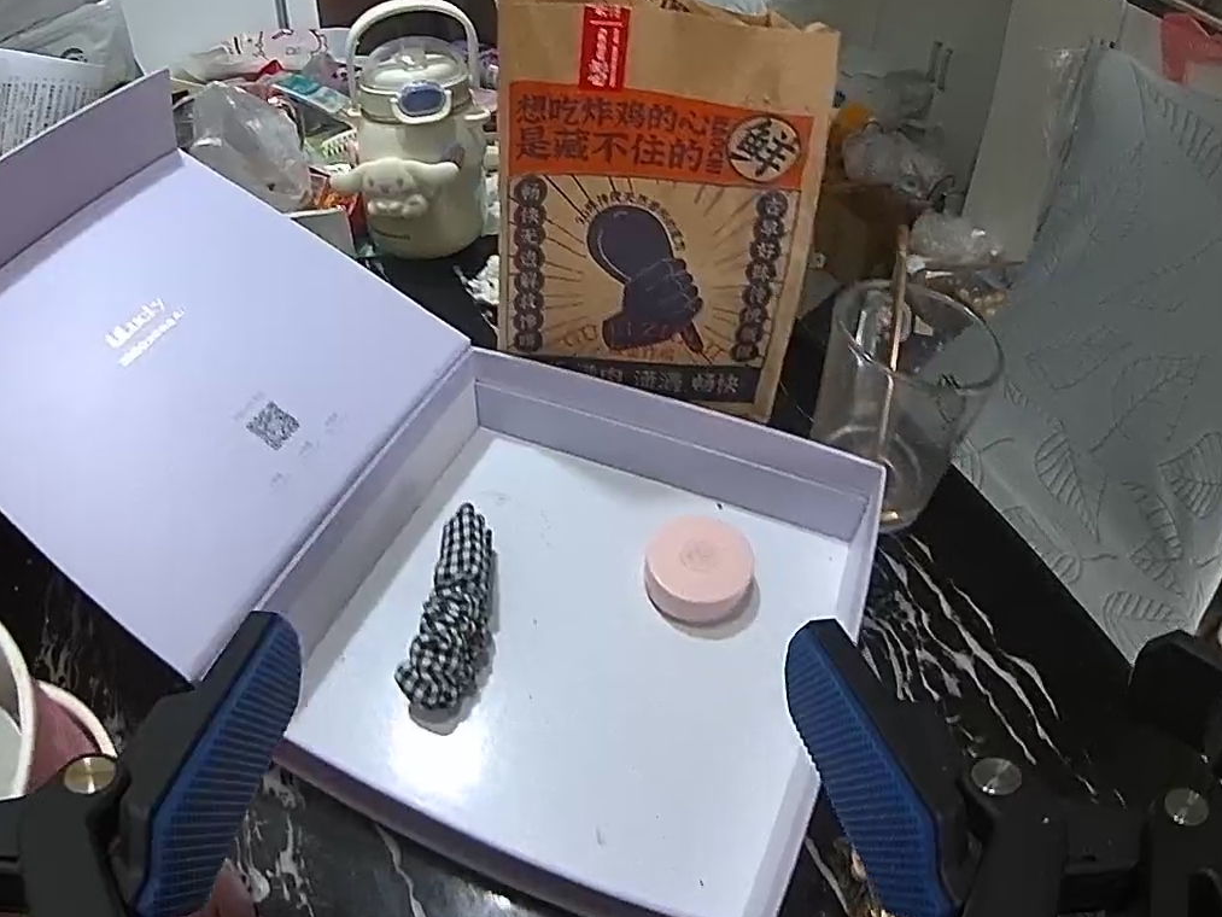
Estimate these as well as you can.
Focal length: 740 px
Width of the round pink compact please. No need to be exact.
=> 5 cm
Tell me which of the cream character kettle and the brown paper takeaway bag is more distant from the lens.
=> The cream character kettle
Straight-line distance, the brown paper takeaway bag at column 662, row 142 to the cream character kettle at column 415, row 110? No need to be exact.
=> 23 cm
